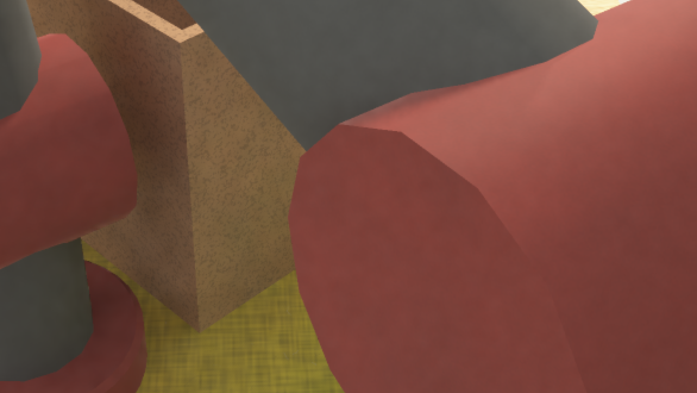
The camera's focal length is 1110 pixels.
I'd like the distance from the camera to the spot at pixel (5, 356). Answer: 628 millimeters
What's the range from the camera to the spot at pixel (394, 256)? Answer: 267 millimeters
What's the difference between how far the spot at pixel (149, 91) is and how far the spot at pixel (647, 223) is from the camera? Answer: 390 millimeters
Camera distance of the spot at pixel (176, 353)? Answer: 710 millimeters
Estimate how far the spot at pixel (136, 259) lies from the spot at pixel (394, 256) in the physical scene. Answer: 499 millimeters
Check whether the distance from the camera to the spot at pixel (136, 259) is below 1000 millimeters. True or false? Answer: True
